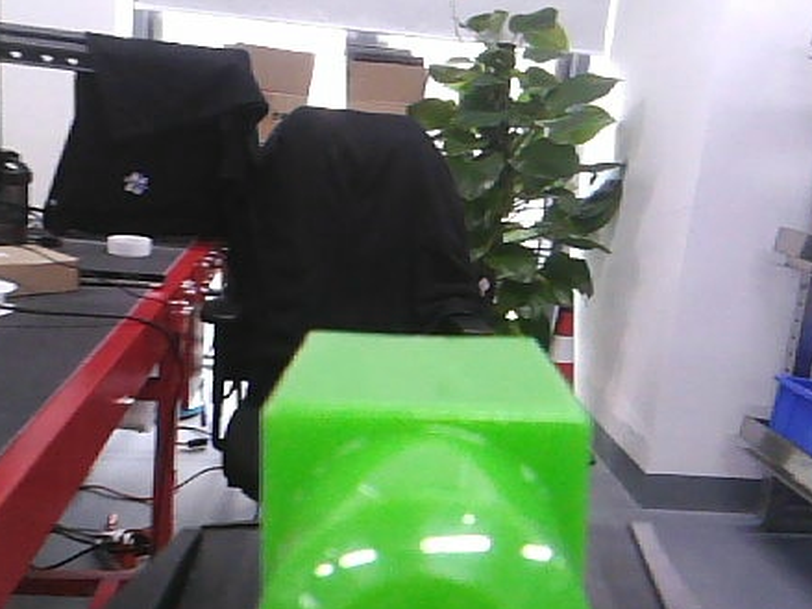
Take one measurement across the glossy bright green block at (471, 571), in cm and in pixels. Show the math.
Real size ≈ 2.9 cm
Opposite edges: (265, 571), (583, 571)
Size in the image = 583 − 265 = 318 px
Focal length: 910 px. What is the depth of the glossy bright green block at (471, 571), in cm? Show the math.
Distance from the camera = focal length × real size / size in the image = 910 × 2.9 / 318 = 8.3 cm
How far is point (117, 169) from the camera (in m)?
2.054
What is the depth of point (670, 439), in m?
2.736
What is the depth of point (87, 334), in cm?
128.3
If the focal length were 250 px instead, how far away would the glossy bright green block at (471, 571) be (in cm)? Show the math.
Distance from the camera = focal length × real size / size in the image = 250 × 2.9 / 318 = 2.3 cm
